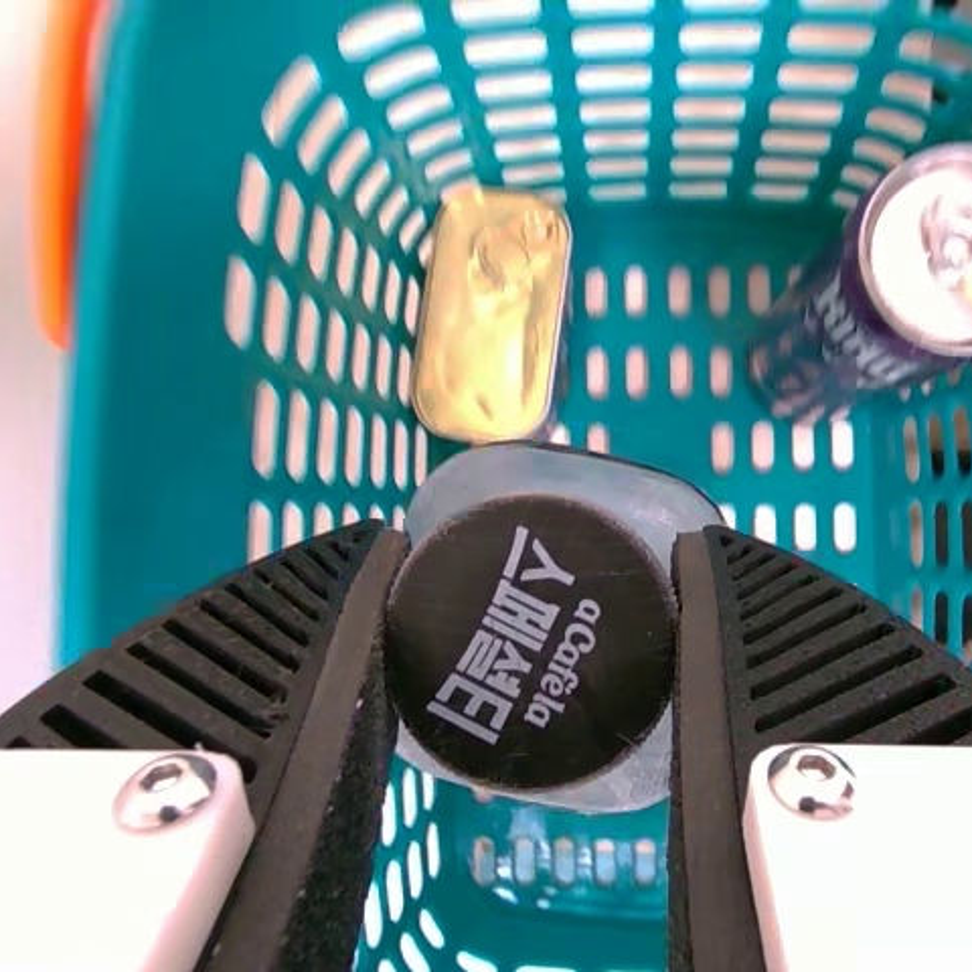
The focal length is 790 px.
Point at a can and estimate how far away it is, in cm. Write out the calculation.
Pixel: (946, 268)
Opposite edges: (866, 195), (937, 372)
Apparent size = sqrt((937 - 866)^2 + (372 - 195)^2) = 191 px
Real size ≈ 5.1 cm
Depth = focal length * real size / apparent size = 790 * 5.1 / 191 = 21.1 cm
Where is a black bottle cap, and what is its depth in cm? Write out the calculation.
Pixel: (531, 612)
Opposite edges: (530, 497), (530, 788)
Apparent size = 788 - 497 = 291 px
Real size ≈ 3.8 cm
Depth = focal length * real size / apparent size = 790 * 3.8 / 291 = 10.3 cm
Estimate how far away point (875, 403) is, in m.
0.346
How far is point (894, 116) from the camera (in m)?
0.272
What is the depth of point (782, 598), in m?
0.105
